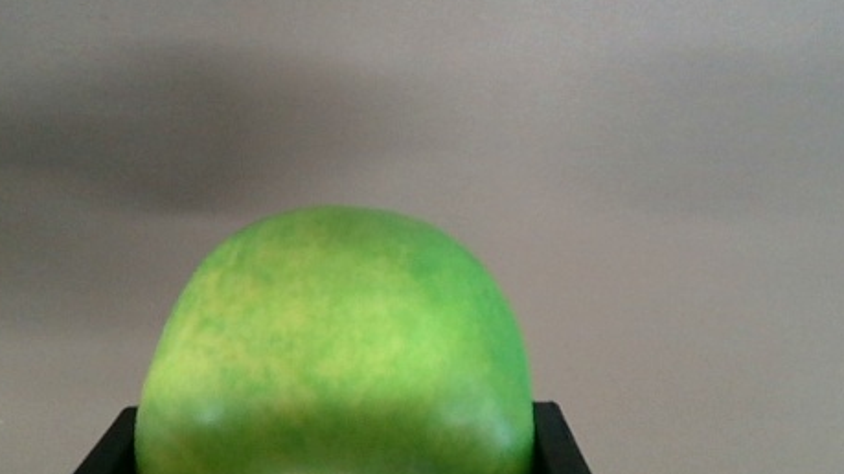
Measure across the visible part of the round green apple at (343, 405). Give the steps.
Physical size: about 7.2 cm
Opposite edges: (140, 405), (532, 405)
Apparent size = 532 - 140 = 392 px
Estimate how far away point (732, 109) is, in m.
0.31
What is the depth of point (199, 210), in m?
0.34
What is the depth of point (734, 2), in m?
0.29
